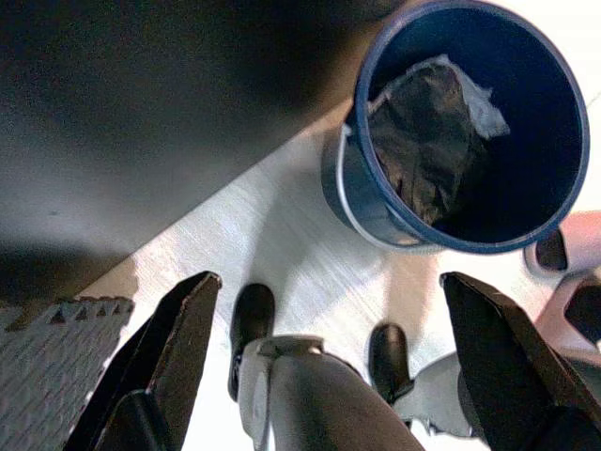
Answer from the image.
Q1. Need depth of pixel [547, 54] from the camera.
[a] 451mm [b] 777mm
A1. a

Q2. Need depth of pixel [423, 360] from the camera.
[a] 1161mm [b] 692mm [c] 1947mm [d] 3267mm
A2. b

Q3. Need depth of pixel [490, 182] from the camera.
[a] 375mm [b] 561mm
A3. b

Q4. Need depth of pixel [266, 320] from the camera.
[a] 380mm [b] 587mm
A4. b

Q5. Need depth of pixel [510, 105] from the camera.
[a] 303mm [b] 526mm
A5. b

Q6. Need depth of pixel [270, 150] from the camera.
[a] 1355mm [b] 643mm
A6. b

